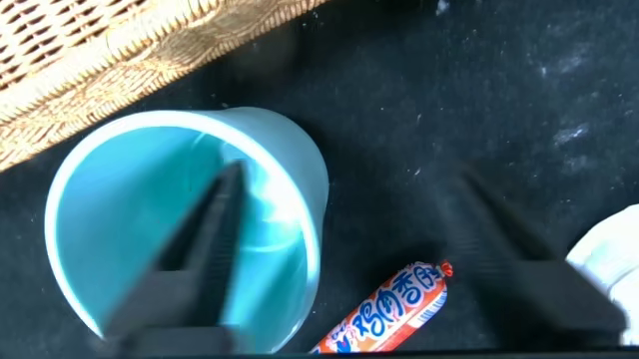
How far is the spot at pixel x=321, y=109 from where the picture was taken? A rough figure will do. 17 cm.
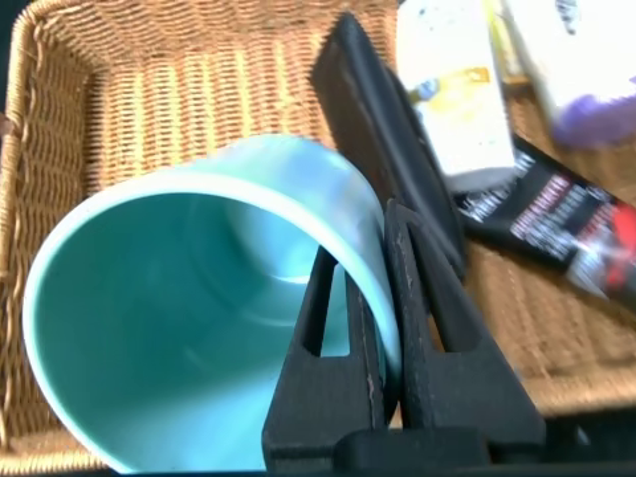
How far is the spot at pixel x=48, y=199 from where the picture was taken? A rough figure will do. 29 cm.
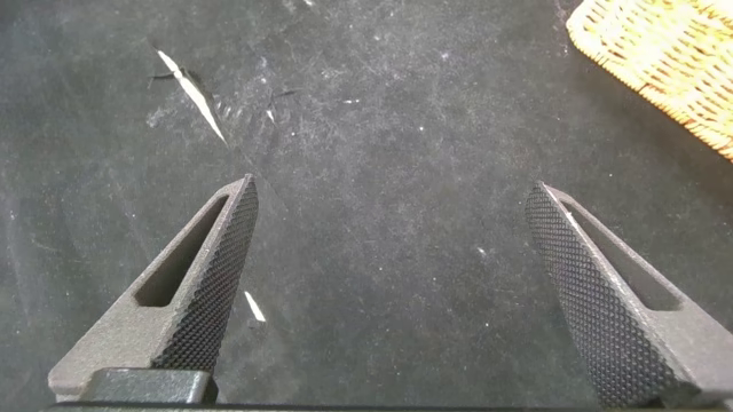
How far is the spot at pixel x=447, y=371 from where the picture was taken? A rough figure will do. 20 cm.
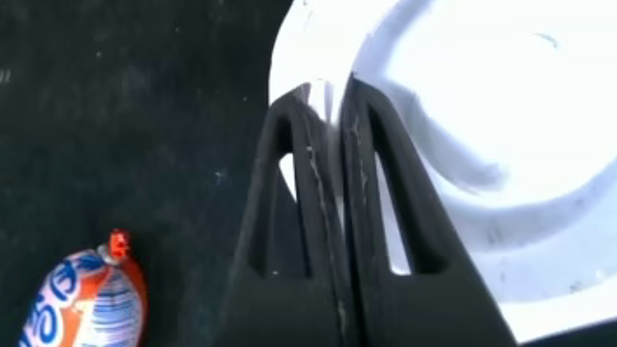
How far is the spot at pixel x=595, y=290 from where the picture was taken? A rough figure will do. 13 cm.
